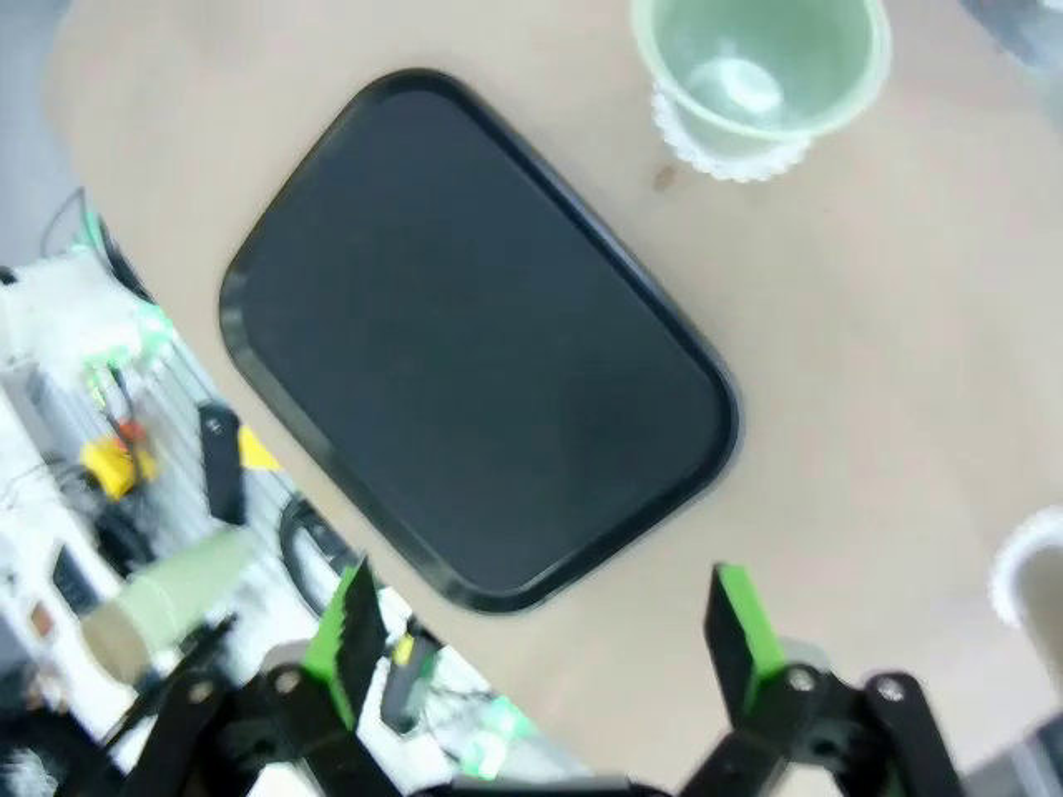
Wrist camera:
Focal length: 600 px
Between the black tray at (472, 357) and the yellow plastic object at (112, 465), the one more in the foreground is the black tray.
